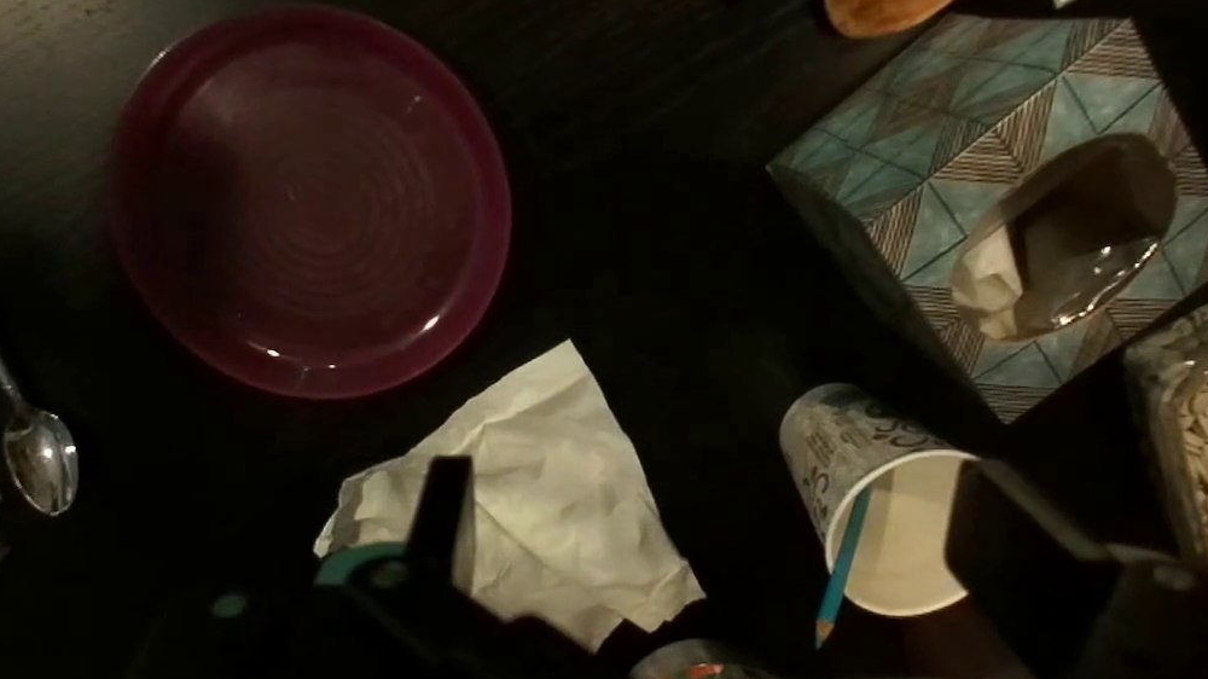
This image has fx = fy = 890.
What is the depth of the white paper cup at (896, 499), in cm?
45.4
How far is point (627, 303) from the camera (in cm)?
46.6
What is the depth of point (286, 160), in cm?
42.2
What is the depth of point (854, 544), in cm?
41.3
